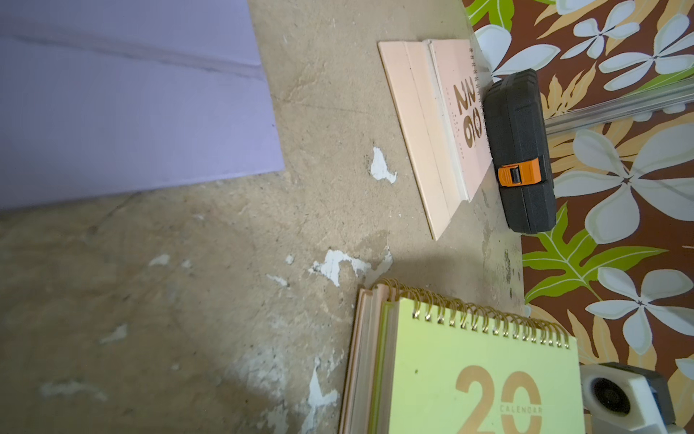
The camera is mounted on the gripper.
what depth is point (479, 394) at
Approximately 12.8 cm

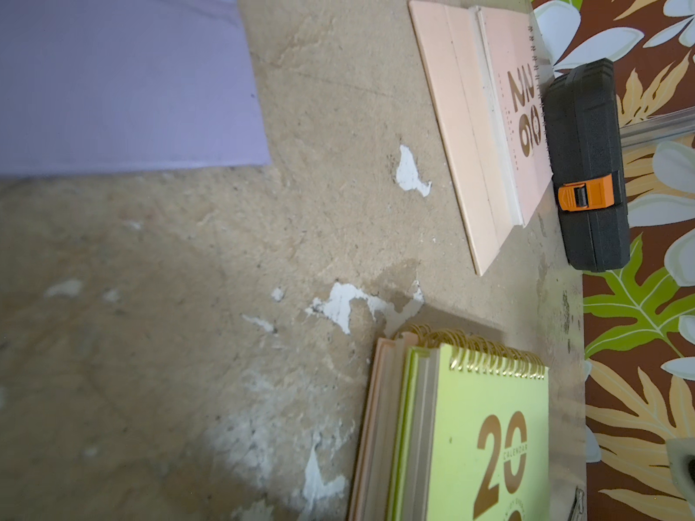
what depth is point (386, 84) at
Approximately 13.3 cm

